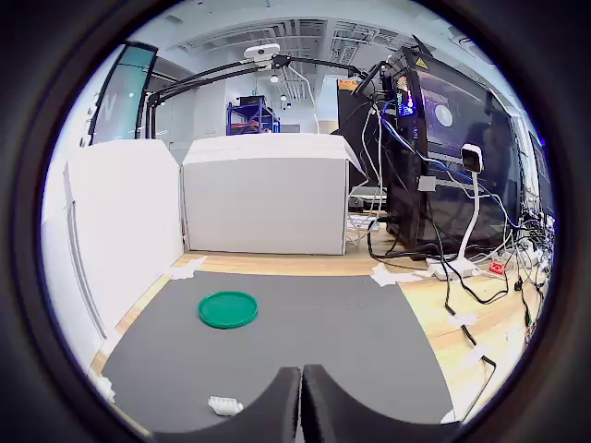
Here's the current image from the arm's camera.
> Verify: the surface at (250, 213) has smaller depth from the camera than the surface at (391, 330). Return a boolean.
False
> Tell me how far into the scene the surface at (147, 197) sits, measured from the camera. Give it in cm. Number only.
37.7
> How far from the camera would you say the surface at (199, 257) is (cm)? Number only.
51.1
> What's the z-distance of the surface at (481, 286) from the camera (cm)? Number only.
32.8
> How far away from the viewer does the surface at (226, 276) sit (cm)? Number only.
43.2
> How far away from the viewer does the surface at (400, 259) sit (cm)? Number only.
48.5
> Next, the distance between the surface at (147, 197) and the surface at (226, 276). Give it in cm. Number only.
20.3
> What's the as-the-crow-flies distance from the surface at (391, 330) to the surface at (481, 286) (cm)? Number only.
22.6
